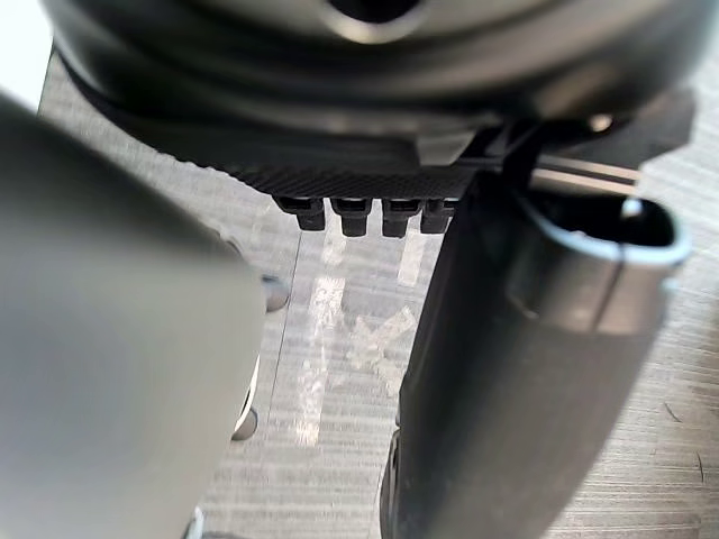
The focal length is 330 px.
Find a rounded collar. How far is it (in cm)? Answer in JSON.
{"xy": [606, 253], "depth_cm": 4.2}
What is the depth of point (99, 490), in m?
0.134
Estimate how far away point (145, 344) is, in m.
0.140
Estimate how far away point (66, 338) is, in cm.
10.7
